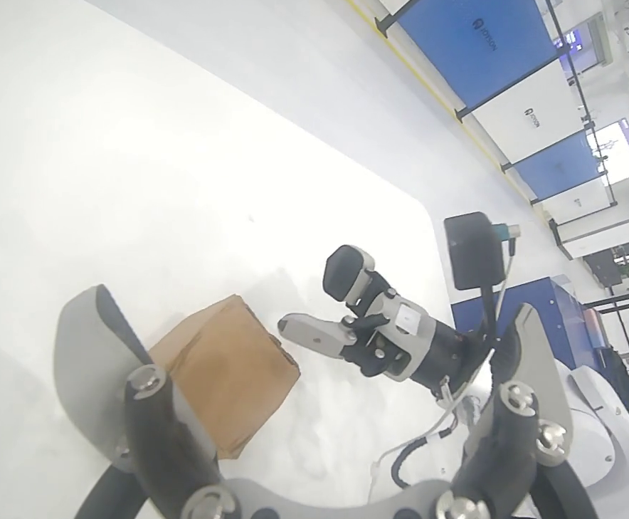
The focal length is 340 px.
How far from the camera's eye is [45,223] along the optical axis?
26.0cm

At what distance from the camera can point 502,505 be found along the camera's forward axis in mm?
59

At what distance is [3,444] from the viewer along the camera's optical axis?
197mm

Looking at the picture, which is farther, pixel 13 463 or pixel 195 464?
pixel 13 463

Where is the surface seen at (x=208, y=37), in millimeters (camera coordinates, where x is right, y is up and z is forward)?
(-437, 910, 1477)

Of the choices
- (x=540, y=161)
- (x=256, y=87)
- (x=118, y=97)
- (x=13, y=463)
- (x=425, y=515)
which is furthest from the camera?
(x=540, y=161)

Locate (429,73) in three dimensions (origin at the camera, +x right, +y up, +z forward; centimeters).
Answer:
(111.4, 180.3, 333.9)

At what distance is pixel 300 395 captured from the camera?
1.170ft

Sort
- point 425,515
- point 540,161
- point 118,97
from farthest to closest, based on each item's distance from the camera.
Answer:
point 540,161
point 118,97
point 425,515

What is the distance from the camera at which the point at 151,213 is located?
32.0 centimetres

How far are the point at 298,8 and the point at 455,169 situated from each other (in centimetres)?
192.6

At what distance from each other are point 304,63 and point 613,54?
5.425 m

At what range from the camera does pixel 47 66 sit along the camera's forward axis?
30.1cm

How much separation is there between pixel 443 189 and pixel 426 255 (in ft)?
7.905

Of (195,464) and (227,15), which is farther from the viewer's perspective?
(227,15)

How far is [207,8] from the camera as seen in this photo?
154.0 centimetres

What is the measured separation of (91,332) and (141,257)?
0.226 metres

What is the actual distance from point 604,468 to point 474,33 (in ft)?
11.704

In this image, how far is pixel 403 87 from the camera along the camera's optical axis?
9.717 ft

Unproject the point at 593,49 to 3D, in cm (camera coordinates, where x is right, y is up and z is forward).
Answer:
(393.3, 300.8, 453.1)

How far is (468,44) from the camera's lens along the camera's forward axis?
2989mm

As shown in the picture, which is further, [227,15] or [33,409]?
[227,15]

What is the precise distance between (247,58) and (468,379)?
174.1 cm
